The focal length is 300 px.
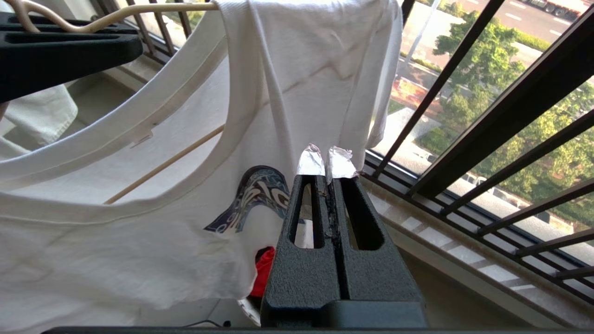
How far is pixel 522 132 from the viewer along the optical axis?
1.962 feet

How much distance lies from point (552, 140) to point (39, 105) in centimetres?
116.4

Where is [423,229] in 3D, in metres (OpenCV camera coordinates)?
(0.390, 0.179, 0.914)

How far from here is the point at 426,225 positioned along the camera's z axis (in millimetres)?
913

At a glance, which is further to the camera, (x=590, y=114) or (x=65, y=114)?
(x=65, y=114)

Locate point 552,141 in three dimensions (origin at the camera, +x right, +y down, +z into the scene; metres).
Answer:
(0.485, -0.056, 0.557)

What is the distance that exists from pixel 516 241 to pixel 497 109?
19.96 inches

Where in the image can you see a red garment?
(264, 274)

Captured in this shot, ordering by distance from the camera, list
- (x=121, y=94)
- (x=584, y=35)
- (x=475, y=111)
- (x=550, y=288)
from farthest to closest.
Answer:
1. (x=121, y=94)
2. (x=550, y=288)
3. (x=475, y=111)
4. (x=584, y=35)

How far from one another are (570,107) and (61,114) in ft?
3.864

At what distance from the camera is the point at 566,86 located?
48.9cm

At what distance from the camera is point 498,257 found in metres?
0.899

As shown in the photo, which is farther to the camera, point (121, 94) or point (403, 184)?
point (121, 94)

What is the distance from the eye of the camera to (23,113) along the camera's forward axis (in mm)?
739

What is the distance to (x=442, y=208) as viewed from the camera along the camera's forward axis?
0.878 m

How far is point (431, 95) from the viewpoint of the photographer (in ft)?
1.923

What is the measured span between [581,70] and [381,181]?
503 millimetres

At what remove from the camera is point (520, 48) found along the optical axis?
0.489 metres
